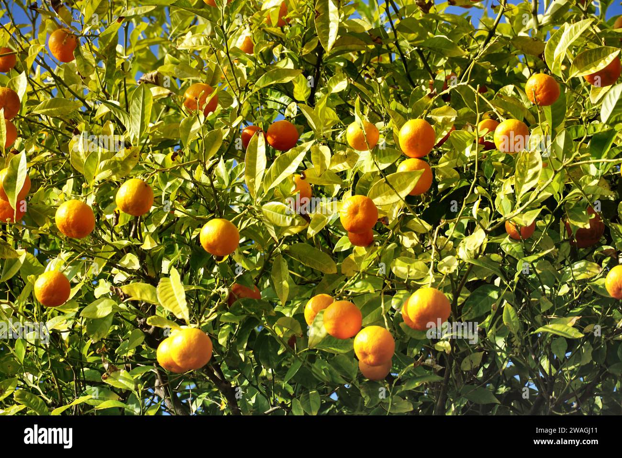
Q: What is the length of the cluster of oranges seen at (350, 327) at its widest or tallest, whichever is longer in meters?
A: 0.16 metres
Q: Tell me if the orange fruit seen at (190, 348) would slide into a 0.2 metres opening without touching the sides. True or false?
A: true
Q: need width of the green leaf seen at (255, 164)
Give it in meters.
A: 0.03 metres
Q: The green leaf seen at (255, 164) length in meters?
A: 0.10 metres
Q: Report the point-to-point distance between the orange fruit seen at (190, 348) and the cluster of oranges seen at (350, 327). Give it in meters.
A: 0.25 metres
